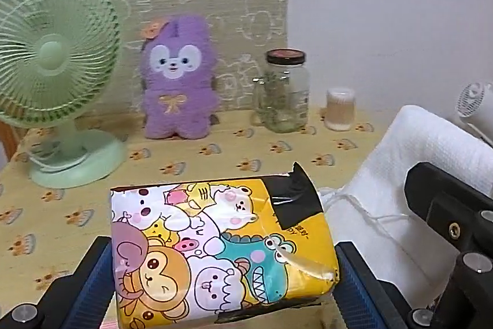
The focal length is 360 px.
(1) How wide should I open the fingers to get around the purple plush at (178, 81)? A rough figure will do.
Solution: 12 centimeters
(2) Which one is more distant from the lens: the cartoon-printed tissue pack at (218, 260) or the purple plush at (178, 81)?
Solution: The purple plush
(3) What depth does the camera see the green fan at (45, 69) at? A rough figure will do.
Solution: 38 centimeters
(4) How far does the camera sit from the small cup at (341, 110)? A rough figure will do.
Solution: 63 centimeters
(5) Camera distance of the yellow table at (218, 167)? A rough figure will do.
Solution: 54 centimeters
